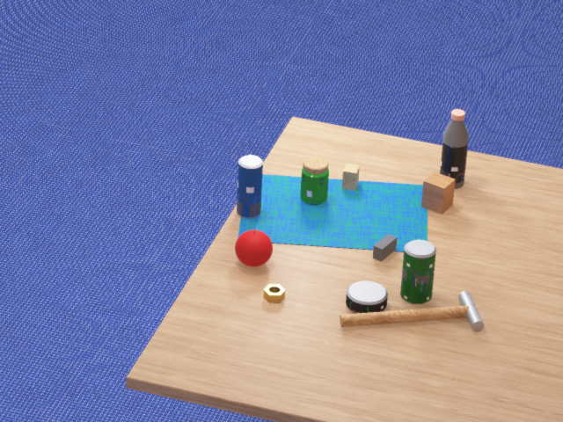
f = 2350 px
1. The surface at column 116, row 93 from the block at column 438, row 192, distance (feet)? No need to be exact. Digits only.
7
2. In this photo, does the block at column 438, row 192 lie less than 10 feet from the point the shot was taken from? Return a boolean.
false
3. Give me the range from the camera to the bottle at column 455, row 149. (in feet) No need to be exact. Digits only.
17
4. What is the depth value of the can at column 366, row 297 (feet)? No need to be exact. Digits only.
16
